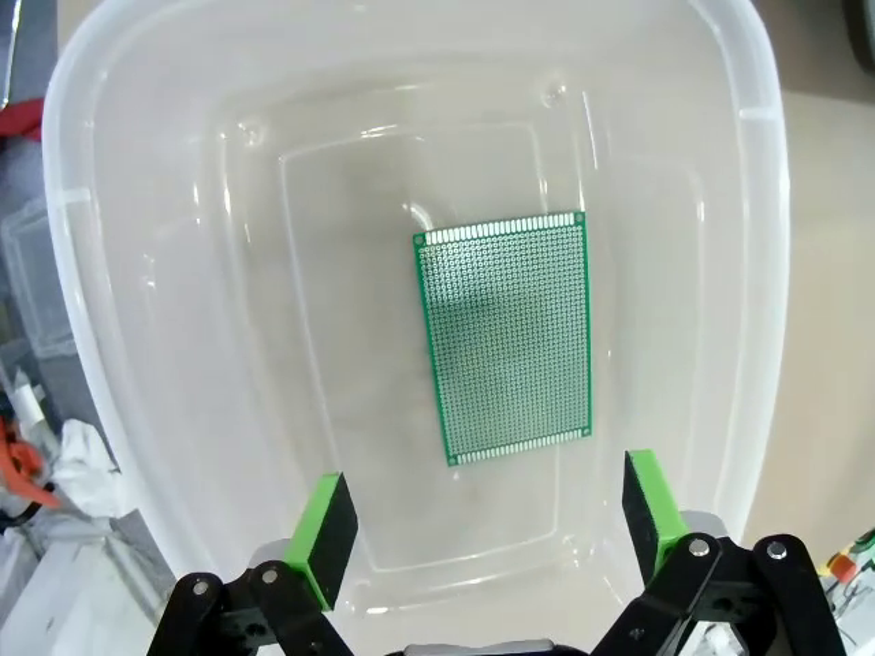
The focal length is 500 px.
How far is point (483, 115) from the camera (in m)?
0.203
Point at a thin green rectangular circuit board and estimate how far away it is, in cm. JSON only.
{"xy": [502, 283], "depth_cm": 22.9}
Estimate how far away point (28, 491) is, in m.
1.149
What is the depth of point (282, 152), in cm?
19.5
